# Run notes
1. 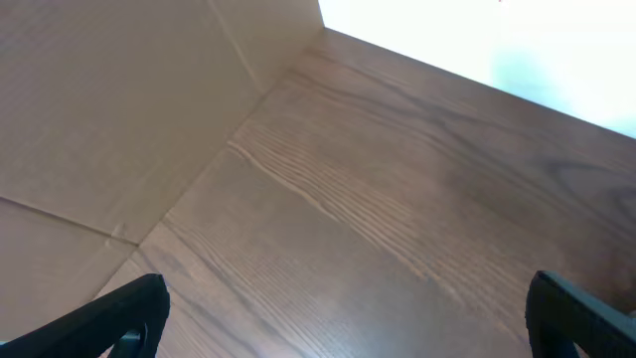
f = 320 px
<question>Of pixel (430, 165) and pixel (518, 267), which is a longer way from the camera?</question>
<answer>Pixel (430, 165).</answer>
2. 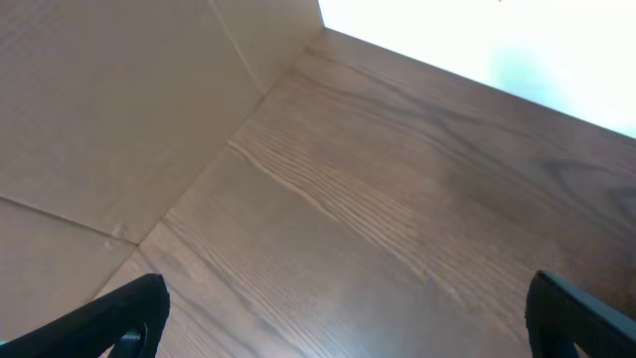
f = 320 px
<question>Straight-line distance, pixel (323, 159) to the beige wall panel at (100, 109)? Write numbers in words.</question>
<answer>Fourteen inches.</answer>
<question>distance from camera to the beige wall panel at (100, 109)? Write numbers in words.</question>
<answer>Seventeen inches.</answer>
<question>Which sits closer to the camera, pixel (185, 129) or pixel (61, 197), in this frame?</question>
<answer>Pixel (61, 197).</answer>
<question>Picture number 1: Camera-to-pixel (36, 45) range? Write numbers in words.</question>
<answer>Fourteen inches.</answer>
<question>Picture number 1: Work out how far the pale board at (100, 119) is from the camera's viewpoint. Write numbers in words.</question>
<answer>Eighteen inches.</answer>
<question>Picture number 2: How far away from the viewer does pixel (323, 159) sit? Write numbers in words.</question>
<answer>Twenty-four inches.</answer>
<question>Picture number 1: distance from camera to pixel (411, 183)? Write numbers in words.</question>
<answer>Twenty-one inches.</answer>
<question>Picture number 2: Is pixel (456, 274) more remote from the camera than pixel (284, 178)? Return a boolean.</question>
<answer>False</answer>
